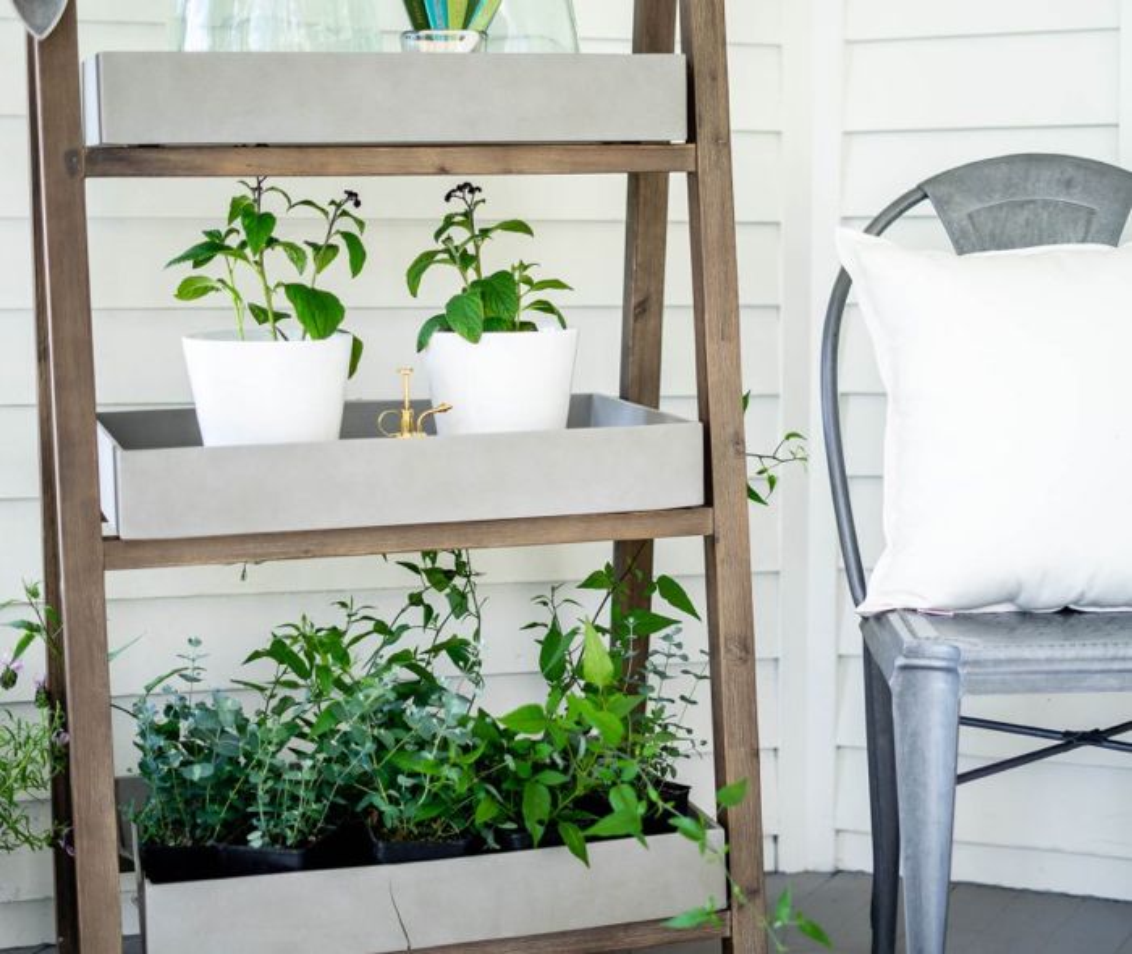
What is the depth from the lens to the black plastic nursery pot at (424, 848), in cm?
175.7
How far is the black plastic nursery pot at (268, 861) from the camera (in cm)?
172.7
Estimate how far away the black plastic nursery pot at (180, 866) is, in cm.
172.8
